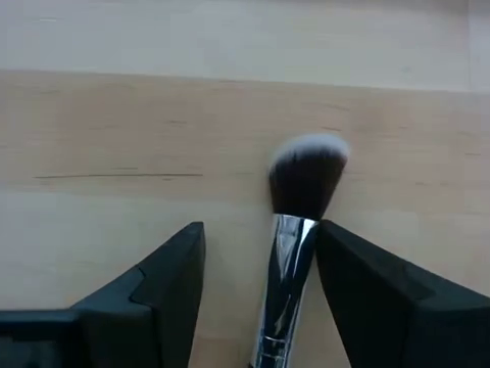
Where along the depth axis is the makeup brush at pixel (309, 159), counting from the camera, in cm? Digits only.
10.3
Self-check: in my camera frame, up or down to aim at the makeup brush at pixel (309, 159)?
up
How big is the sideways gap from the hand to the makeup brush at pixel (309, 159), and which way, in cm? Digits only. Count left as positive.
-1.3
